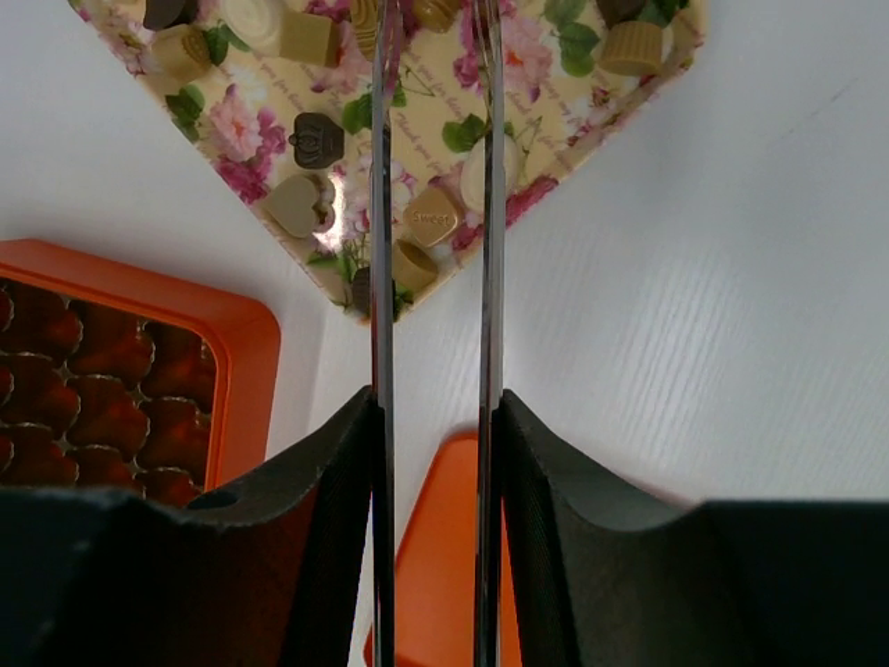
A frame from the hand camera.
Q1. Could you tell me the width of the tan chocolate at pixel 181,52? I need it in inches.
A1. about 1.0 inches

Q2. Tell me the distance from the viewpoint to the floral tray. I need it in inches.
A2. about 9.8 inches

